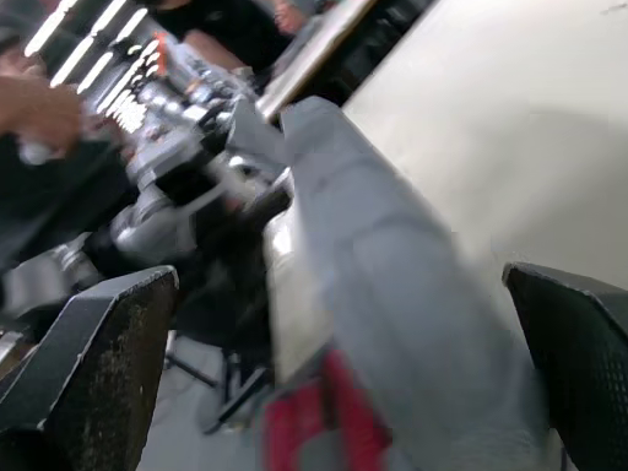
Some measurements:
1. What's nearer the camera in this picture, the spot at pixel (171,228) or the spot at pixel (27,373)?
The spot at pixel (27,373)
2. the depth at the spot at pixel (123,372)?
0.069 m
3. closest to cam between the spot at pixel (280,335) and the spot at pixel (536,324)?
The spot at pixel (536,324)
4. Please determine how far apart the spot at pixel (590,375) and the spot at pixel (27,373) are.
0.078 m
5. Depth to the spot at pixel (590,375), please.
0.072 m
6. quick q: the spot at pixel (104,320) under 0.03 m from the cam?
No
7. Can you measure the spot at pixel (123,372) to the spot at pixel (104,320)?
0.009 m
